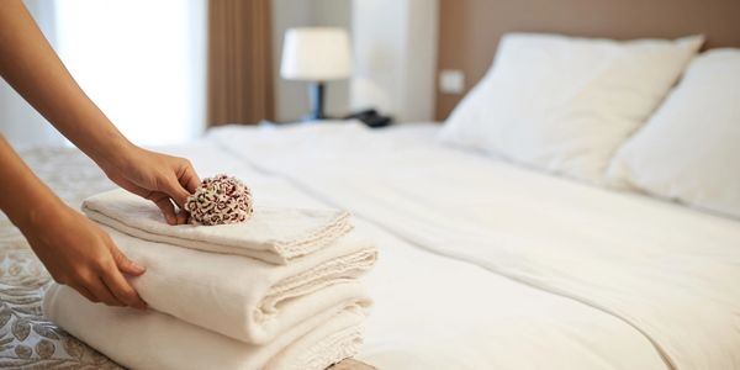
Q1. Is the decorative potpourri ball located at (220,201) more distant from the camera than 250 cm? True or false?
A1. False

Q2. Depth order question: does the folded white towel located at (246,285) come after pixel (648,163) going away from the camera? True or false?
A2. False

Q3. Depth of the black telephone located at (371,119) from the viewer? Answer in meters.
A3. 3.794 m

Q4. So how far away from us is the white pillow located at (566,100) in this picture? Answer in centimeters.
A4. 269.9 cm

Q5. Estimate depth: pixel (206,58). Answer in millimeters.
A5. 4332 mm

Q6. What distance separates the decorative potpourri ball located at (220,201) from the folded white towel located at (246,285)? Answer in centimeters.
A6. 17.8 cm

